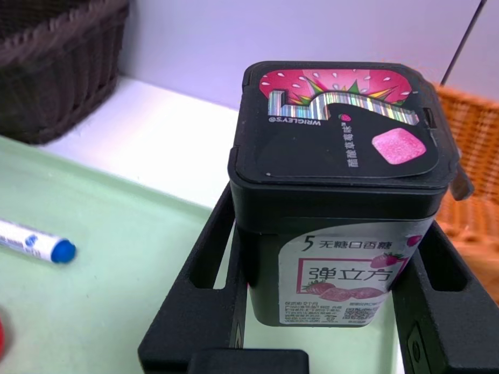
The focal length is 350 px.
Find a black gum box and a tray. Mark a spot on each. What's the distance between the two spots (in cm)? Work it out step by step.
Black gum box: pixel (343, 164), depth ≈ 6.5 cm
Tray: pixel (78, 308), depth ≈ 20.8 cm
Difference in the image plane ≈ 15.3 cm
Depth difference = 20.8 − 6.5 = 14.3 cm
Distance = √(difference in the image plane² + depth difference²) = √(15.3² + 14.3²) = 20.9 cm
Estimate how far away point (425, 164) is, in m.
0.065
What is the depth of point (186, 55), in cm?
37.5
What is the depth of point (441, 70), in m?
0.311
